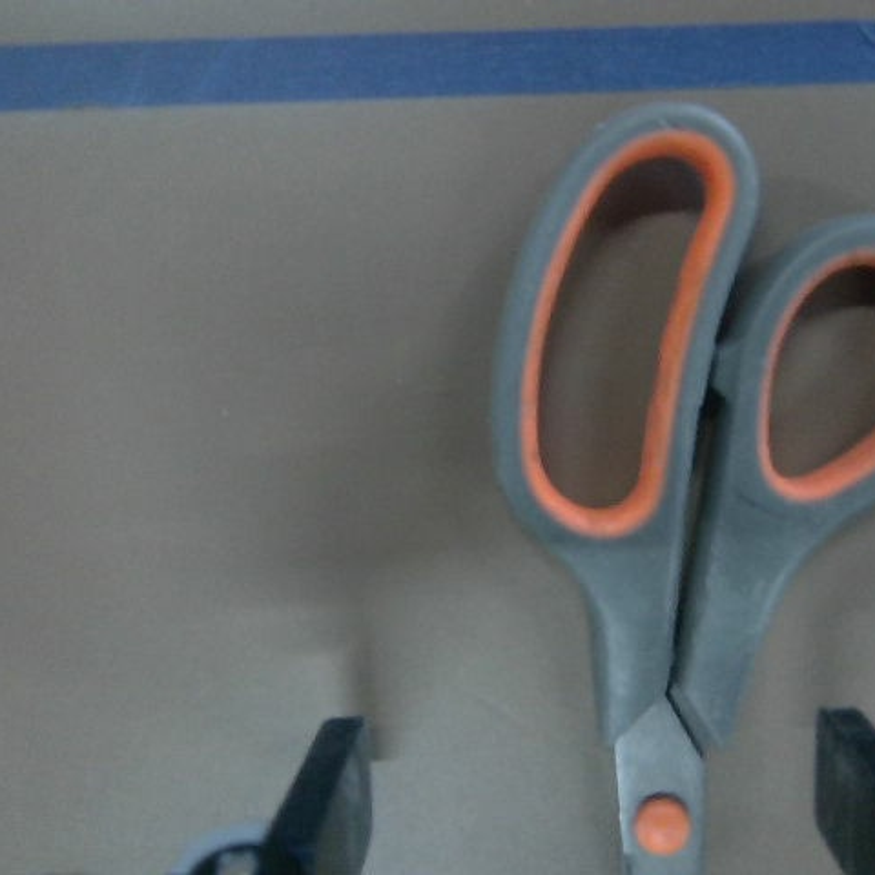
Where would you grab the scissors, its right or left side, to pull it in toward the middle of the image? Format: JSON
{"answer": "left"}
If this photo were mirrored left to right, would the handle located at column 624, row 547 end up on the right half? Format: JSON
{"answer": "no"}
